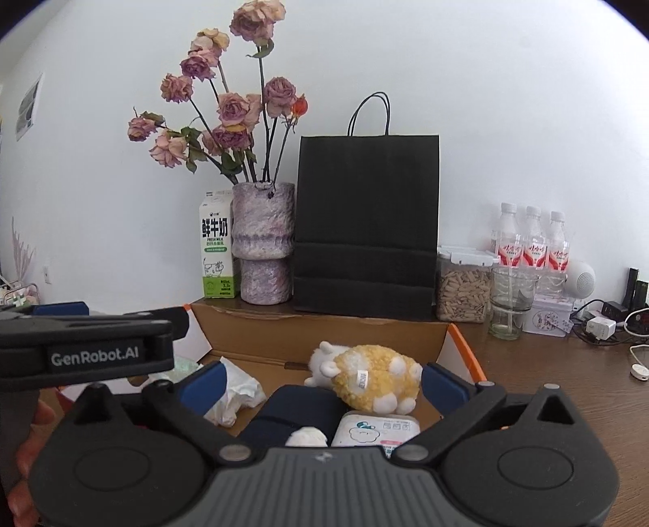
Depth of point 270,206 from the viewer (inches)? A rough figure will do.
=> about 21 in
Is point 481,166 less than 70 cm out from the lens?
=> yes
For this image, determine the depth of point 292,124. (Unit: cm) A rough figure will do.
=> about 39 cm
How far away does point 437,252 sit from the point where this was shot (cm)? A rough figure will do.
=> about 50 cm
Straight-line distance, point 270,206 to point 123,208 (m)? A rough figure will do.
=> about 0.59 m
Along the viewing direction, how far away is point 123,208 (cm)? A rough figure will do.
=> about 77 cm
